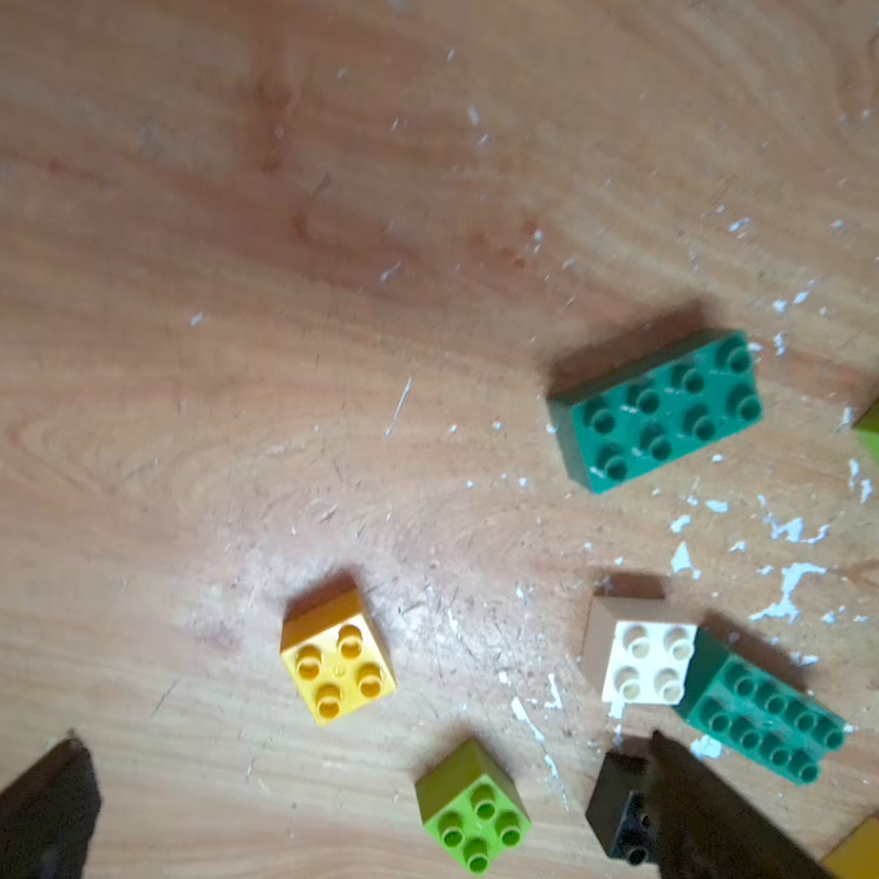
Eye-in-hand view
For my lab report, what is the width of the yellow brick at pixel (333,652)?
roughly 3.3 cm
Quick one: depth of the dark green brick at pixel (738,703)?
That's 21.3 cm.
